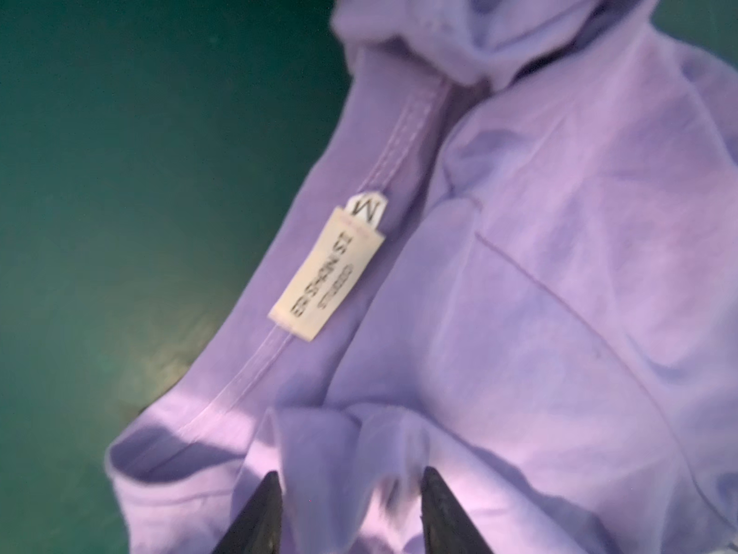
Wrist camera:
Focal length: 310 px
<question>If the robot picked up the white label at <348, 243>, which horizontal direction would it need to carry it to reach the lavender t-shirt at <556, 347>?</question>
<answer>Right.</answer>
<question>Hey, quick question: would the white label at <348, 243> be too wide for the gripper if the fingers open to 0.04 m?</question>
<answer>No.</answer>
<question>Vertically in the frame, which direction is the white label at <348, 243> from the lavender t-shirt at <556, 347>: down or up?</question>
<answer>Up.</answer>
